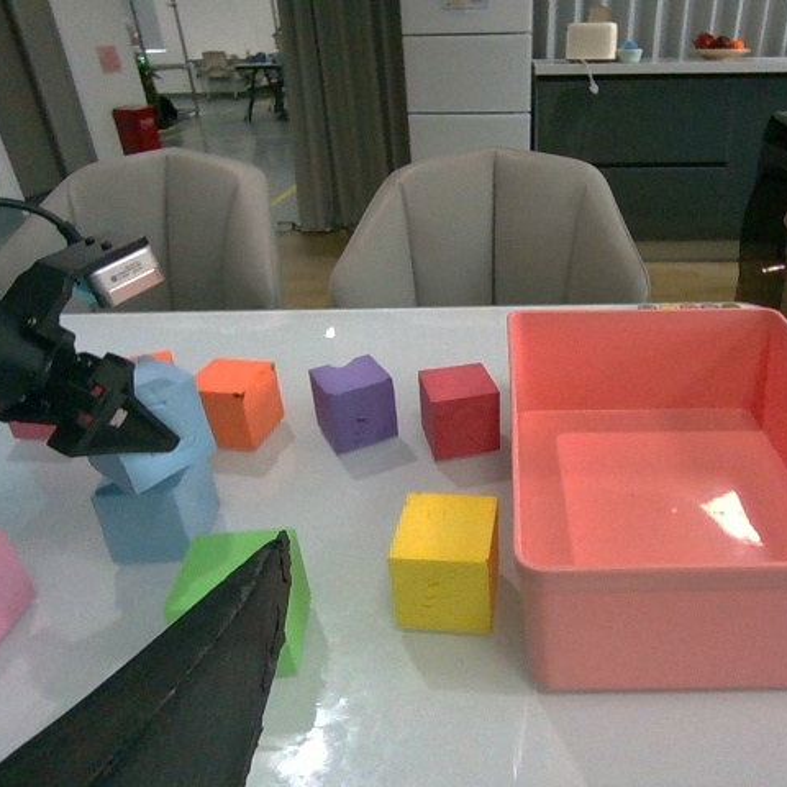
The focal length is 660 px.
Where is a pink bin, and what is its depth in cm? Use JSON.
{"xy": [677, 623], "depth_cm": 33.3}
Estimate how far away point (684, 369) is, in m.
0.613
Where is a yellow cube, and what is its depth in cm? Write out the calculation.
Pixel: (445, 563)
Endpoints: (440, 631), (447, 493)
Span in pixels = √((447 - 440)² + (631 - 493)²) = 138 px
True span ≈ 8.5 cm
Distance from the camera = focal length · true span / span in pixels = 660 · 8.5 / 138 = 40.7 cm
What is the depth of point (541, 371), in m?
0.619
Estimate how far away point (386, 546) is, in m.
0.481
